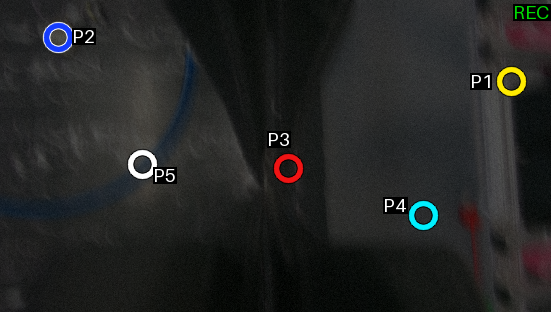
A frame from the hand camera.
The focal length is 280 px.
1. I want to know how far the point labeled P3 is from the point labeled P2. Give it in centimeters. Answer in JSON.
{"estimate_cm": 45.5}
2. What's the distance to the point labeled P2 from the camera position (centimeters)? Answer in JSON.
{"estimate_cm": 39.9}
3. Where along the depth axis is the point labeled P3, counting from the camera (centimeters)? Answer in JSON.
{"estimate_cm": 12.0}
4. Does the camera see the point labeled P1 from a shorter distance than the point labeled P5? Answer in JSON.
{"estimate": false}
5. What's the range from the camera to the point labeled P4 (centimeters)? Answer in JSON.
{"estimate_cm": 55.4}
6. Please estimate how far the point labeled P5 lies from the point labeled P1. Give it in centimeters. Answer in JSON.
{"estimate_cm": 80.0}
